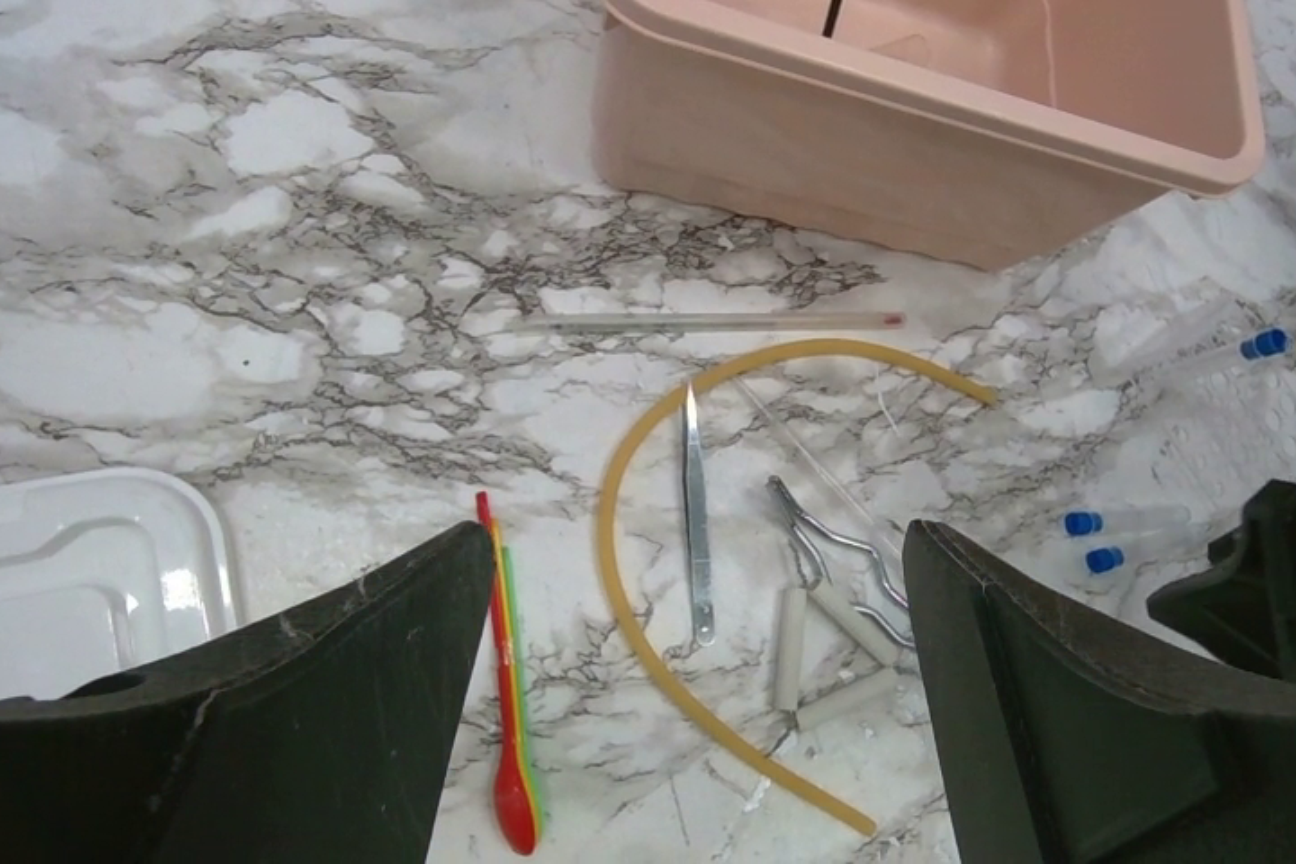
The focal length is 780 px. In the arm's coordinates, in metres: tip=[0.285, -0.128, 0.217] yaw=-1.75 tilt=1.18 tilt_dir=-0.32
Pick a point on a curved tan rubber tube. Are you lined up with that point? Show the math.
Curved tan rubber tube: at (819, 346)
Going straight down, the gripper lands at: (571, 613)
Gap right in the image ≈ 0.117 m
Gap up in the image ≈ 0.135 m
Image right, in the arm's axes = (cos(yaw), sin(yaw)) = (cos(-1.75), sin(-1.75)) = (-0.178, -0.984)
Image up, in the arm's axes = (-sin(yaw), cos(yaw)) = (0.984, -0.178)
Move = gap right · image right + gap up · image up = 0.117 · (-0.178, -0.984) + 0.135 · (0.984, -0.178) = (0.112, -0.139) m
New position = tip + move = (0.285, -0.128) + (0.112, -0.139) = (0.397, -0.267) m
Distance to move = √(0.112² + (-0.139)²) = 0.179 m
Lined up (within 0.02 m)? 0.179 ≥ 0.02, so no
